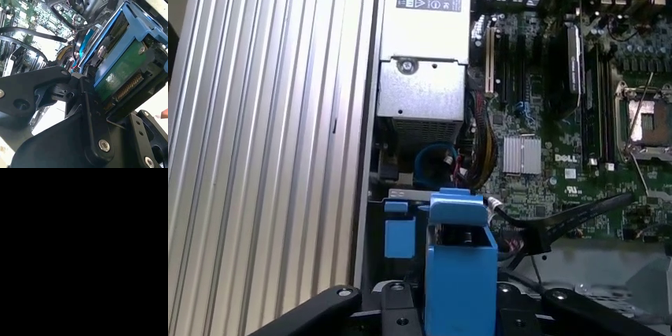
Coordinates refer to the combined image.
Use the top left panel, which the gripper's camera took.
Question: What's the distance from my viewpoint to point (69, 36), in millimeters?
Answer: Depth: 326 mm.

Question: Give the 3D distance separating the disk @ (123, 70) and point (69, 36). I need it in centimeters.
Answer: About 25.7 cm, straight-line.

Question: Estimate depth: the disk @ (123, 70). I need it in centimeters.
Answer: I'd estimate 9.8 cm.

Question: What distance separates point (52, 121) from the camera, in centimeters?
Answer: It's about 30.8 cm away.

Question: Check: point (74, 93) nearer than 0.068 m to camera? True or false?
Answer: false

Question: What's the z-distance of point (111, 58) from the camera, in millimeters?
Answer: Maybe 116 mm.

